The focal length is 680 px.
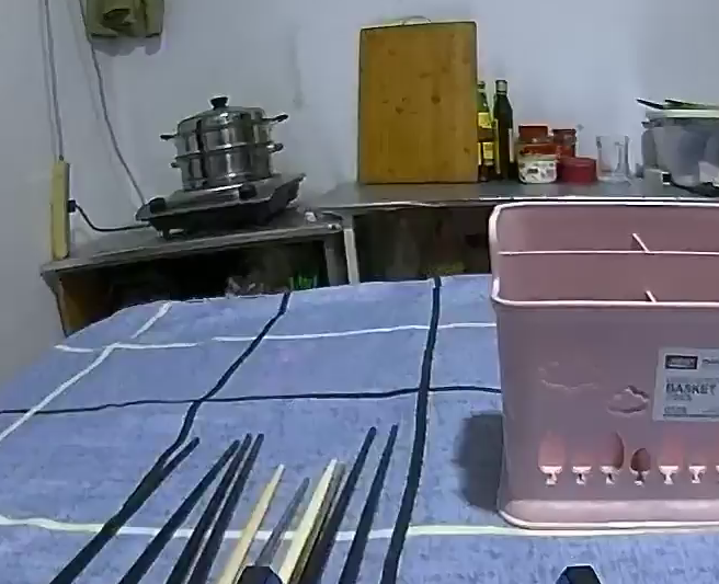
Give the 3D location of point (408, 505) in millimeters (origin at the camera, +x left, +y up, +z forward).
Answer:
(-24, -106, 323)

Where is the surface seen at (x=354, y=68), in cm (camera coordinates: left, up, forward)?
(2.1, 61.2, 177.2)

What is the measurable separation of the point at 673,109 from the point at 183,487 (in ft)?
4.788

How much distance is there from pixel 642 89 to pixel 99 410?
1.614m

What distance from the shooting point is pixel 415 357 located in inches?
20.42

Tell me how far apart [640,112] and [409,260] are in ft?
2.425

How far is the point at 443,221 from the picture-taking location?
169.5cm

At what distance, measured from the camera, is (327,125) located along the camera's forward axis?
1.818m

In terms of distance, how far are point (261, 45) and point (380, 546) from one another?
1.733 meters

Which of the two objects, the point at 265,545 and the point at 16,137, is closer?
the point at 265,545

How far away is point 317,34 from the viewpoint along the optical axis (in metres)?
1.766

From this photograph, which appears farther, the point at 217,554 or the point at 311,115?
the point at 311,115

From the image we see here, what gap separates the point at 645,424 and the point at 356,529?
0.144m

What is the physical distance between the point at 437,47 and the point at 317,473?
151.9cm

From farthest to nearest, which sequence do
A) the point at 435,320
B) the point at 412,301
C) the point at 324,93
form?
1. the point at 324,93
2. the point at 412,301
3. the point at 435,320

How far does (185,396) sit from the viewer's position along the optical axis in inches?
19.85

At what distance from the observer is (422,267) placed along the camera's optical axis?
67.66 inches

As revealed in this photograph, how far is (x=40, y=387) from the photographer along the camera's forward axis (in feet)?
1.858

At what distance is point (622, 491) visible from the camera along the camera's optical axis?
28.3 centimetres

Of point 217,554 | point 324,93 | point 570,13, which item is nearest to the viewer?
point 217,554

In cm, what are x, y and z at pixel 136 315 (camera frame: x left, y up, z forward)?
(26.0, -2.0, 76.0)

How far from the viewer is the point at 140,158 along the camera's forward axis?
191.4cm

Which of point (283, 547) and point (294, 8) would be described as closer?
point (283, 547)
